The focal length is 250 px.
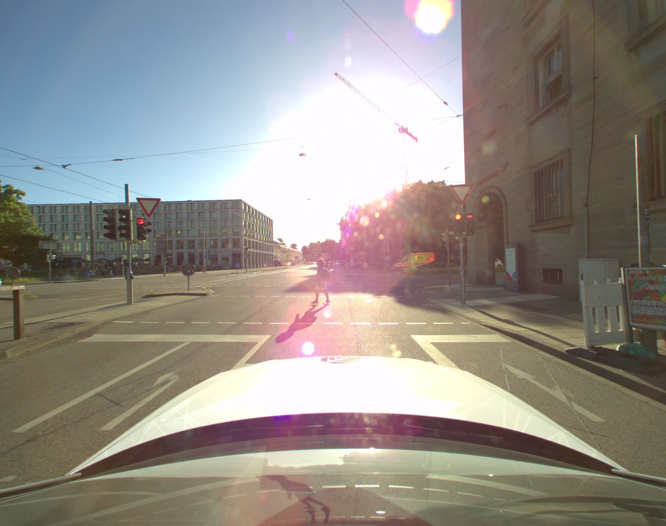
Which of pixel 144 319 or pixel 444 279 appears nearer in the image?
pixel 144 319

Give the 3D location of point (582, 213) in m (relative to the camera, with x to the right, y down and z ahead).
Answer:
(7.51, -1.47, 7.66)

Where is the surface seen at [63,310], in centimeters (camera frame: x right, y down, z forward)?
(-980, 172, 889)

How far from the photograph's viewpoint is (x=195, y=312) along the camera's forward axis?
25.8ft

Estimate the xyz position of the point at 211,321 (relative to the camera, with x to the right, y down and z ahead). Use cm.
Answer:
(-339, 159, 669)

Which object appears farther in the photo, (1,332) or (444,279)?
(444,279)

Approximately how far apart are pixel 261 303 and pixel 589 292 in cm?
881

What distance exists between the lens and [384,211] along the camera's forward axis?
4406 centimetres

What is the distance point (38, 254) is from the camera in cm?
3755

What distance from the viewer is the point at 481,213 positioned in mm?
13644

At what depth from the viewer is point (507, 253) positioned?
10.5 m

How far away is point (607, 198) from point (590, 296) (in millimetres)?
5239

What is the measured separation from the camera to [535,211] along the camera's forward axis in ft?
30.6

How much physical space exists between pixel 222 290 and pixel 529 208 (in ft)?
49.6

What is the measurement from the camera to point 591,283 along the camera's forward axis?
3.84 metres

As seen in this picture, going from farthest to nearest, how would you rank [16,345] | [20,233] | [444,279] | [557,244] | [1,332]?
1. [20,233]
2. [444,279]
3. [557,244]
4. [1,332]
5. [16,345]

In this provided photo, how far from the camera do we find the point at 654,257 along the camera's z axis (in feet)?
19.4

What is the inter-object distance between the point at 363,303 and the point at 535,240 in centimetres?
701

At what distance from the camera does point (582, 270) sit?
289 inches

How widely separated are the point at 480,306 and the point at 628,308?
4428mm

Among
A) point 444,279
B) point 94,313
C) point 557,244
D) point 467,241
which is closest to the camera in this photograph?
point 94,313

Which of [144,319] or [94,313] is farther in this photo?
[94,313]

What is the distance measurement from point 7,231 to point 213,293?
47.1 m
